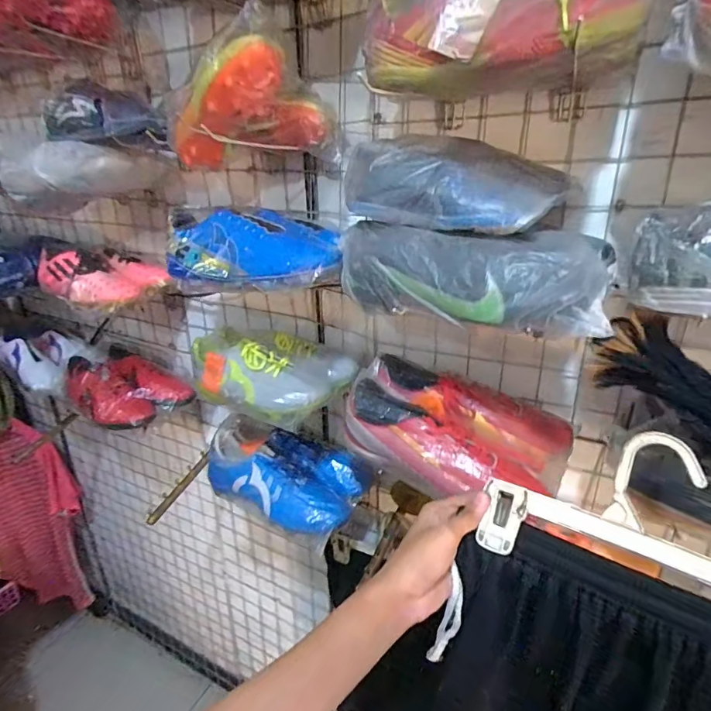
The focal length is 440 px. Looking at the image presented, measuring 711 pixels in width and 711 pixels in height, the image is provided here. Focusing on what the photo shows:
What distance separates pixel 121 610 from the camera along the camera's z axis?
1599 mm

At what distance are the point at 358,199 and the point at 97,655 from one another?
186.4 cm

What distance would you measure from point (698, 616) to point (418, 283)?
1.164 feet

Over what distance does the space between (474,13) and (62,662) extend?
2.080 metres

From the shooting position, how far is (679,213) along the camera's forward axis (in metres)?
0.376

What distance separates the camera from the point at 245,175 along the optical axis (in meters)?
0.722

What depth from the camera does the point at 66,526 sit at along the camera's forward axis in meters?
1.432

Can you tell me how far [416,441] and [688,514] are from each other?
0.883 ft

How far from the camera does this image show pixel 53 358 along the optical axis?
0.989 meters

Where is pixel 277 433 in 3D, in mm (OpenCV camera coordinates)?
(-136, 136, 768)

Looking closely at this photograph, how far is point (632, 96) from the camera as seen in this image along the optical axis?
46.2cm

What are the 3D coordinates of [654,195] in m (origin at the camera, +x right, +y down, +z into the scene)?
(0.328, -0.176, 0.485)

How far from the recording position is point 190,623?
140.4cm

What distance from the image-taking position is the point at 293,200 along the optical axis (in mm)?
706

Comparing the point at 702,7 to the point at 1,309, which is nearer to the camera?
the point at 702,7

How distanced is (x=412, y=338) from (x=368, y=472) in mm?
231

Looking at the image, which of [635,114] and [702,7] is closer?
[702,7]

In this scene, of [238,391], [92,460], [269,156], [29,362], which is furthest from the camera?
[92,460]

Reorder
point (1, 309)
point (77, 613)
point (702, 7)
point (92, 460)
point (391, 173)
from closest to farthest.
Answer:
point (702, 7) → point (391, 173) → point (1, 309) → point (92, 460) → point (77, 613)

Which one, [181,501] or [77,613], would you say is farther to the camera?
[77,613]

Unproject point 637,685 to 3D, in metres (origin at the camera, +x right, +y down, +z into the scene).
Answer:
(0.229, 0.268, 0.358)

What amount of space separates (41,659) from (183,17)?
1.934 m

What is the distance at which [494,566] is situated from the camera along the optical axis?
1.271ft
